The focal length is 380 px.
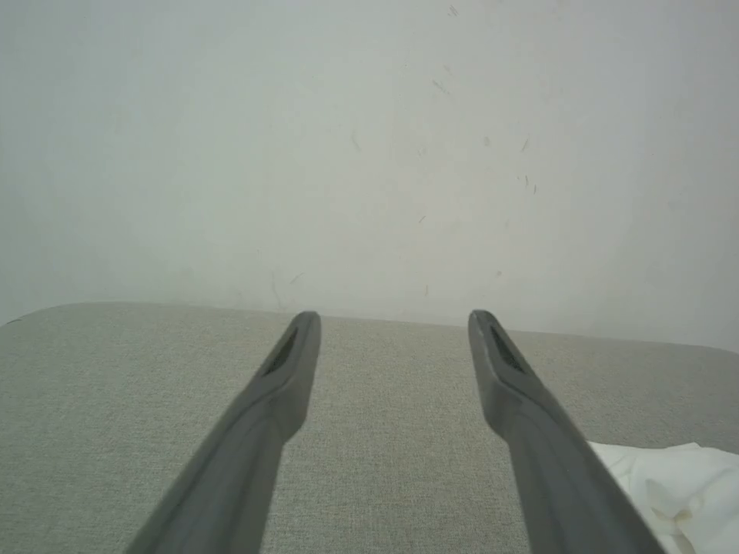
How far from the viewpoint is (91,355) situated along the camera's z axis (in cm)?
39.6

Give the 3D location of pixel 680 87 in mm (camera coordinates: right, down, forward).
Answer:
(486, -299, 528)

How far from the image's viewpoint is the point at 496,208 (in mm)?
605

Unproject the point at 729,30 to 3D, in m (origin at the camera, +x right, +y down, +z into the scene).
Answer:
(0.552, -0.381, 0.495)

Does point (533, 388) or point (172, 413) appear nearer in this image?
point (533, 388)

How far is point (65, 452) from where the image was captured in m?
0.281

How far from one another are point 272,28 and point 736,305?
0.976 meters

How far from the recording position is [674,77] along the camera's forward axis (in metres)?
0.523

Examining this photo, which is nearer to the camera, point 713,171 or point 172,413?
point 172,413

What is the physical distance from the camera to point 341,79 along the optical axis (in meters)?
0.532

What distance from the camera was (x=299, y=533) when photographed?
23.4 cm

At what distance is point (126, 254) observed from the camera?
634 mm

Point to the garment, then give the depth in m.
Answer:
(717, 493), 0.180 m

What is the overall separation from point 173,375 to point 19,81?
0.492m

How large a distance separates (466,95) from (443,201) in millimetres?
161

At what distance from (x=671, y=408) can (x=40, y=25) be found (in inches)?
35.18

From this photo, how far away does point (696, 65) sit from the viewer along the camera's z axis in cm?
51.5

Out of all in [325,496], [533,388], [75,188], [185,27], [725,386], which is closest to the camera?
[533,388]
